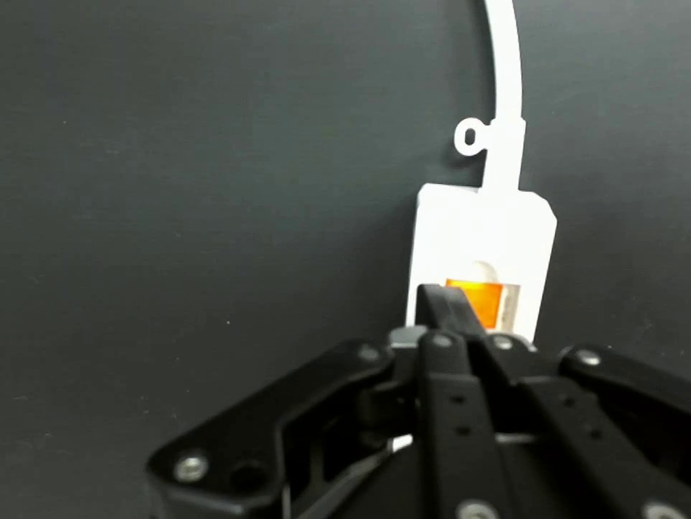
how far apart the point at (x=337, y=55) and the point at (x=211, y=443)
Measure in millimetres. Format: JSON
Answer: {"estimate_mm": 173}
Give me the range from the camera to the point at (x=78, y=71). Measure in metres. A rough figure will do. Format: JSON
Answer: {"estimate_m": 0.24}
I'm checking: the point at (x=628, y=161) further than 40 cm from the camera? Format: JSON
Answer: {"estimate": false}
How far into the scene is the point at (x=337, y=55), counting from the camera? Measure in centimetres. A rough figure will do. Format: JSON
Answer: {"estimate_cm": 22}
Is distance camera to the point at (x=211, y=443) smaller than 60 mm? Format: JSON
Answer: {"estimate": false}
